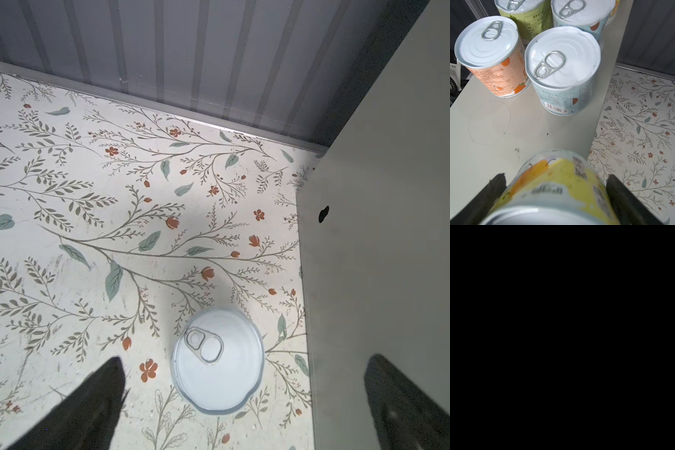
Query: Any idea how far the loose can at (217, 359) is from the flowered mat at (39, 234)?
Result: 226 millimeters.
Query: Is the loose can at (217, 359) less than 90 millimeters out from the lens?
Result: No.
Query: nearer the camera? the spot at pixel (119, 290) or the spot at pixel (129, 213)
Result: The spot at pixel (119, 290).
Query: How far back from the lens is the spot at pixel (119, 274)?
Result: 281 millimeters.
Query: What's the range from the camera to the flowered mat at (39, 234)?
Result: 286 millimeters.
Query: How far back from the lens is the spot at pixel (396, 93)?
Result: 199 millimeters.
